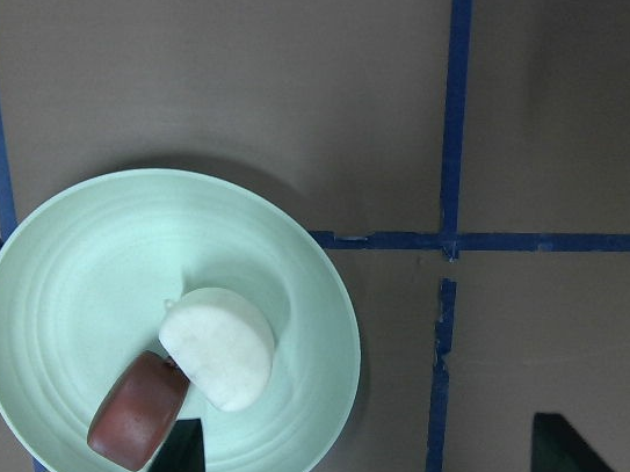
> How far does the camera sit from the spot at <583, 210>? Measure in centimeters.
28.6
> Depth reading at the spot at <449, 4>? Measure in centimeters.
26.2
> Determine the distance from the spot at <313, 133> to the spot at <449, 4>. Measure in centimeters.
9.2
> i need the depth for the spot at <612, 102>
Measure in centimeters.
27.2
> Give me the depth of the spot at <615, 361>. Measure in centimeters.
30.8
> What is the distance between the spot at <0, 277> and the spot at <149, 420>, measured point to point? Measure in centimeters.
10.6
